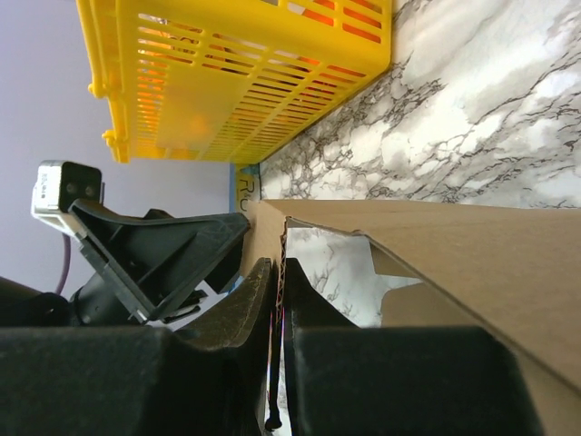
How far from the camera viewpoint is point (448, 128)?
25.3 centimetres

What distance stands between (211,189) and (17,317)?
542mm

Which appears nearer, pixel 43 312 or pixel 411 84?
pixel 43 312

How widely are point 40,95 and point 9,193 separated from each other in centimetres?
18.7

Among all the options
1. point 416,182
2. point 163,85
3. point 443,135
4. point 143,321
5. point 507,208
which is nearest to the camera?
point 507,208

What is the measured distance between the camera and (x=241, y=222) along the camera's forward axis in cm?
23.1

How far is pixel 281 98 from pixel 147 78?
130 millimetres

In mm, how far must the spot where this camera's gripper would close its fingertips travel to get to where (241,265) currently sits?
128

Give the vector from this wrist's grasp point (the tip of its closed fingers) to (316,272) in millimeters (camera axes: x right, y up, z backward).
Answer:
(33, -42, -264)

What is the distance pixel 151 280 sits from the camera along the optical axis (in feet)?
0.765

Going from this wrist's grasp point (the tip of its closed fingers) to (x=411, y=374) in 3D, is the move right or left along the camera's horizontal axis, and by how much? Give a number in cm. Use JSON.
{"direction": "right", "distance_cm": 1.7}

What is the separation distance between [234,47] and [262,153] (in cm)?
30.9

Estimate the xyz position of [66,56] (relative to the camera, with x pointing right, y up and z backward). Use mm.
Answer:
(-430, 310, -670)

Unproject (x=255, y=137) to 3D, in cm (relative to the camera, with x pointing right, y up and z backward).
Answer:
(-5.2, 11.4, -49.7)

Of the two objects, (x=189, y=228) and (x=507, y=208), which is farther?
(x=189, y=228)

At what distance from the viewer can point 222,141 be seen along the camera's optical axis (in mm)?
506

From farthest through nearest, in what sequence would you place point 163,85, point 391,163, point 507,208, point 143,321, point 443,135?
point 163,85, point 391,163, point 443,135, point 143,321, point 507,208

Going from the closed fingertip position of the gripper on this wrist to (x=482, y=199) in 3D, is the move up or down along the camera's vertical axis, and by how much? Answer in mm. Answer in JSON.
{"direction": "up", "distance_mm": 32}

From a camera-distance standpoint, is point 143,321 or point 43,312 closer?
point 143,321

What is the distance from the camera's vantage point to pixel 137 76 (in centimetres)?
29.9

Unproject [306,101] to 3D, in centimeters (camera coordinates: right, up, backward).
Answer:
(1.4, 12.6, -37.7)

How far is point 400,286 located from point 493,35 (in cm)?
18.4

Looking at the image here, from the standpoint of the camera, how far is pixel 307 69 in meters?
0.319

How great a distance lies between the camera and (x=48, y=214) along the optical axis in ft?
0.893

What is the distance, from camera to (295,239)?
479 mm

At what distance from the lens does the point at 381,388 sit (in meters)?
0.030

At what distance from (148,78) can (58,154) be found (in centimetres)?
46.6
